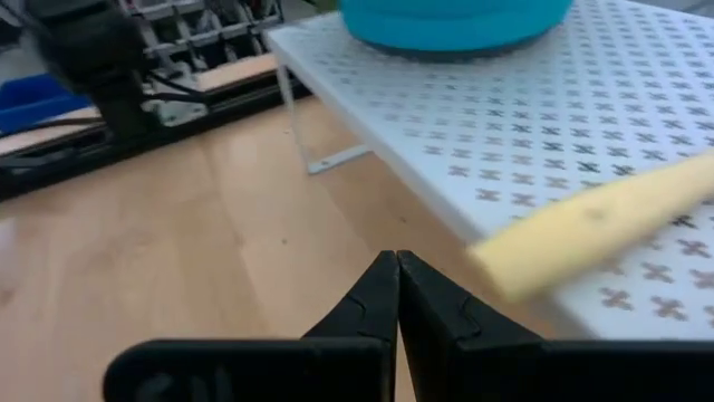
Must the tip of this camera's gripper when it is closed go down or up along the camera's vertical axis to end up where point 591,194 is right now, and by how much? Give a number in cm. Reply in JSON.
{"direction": "up", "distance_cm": 2.1}

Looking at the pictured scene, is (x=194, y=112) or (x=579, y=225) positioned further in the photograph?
(x=194, y=112)

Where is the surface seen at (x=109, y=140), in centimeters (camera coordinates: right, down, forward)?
(-28.7, -7.3, 41.0)

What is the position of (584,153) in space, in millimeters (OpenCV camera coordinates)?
(86, -19, 137)

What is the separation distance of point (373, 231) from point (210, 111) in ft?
0.91

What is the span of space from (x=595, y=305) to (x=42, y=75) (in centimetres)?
241.8

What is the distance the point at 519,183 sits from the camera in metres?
0.13

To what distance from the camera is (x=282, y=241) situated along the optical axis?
0.30 m

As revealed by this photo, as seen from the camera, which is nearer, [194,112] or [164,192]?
[164,192]

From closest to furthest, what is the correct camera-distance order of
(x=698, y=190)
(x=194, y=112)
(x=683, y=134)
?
(x=698, y=190)
(x=683, y=134)
(x=194, y=112)

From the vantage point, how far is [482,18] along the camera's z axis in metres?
0.17

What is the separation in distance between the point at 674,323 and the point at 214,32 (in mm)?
2065

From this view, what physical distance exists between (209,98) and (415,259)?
1.442 ft

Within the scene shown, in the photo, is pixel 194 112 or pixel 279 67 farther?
pixel 194 112

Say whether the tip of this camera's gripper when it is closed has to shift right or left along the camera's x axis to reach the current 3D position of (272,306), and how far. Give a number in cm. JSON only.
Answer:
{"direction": "left", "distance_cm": 7.2}

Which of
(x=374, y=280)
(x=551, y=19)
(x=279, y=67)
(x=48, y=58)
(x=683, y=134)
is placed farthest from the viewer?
(x=48, y=58)

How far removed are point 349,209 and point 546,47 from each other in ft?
0.62

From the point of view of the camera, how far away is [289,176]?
14.29 inches

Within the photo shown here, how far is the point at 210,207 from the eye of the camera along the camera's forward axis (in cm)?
34.2

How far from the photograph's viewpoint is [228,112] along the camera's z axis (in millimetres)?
444

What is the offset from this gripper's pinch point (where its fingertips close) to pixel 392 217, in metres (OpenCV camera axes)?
(0.018, -0.007, 0.200)

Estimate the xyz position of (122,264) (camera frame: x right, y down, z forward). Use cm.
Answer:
(-20.1, 5.2, 30.2)

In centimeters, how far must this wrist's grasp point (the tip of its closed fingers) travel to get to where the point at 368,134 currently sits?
7.8

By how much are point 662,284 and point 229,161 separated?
37.8 centimetres

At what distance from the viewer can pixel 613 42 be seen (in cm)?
20.0

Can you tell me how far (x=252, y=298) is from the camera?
265 millimetres

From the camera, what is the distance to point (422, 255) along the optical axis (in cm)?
27.7
